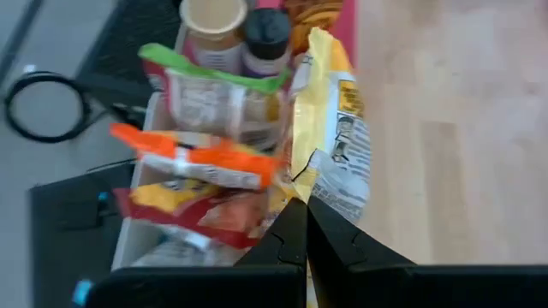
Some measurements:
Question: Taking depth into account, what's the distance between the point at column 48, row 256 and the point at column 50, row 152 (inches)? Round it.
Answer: Straight line: 30 inches.

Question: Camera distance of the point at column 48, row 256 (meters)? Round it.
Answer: Estimated at 0.60 meters.

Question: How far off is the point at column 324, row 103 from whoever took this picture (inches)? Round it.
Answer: Looks like 4 inches.

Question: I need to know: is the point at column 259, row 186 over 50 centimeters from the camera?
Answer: No.

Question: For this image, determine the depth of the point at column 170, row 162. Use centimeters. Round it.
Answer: I'd estimate 20 centimeters.

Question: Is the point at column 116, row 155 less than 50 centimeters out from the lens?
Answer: No.

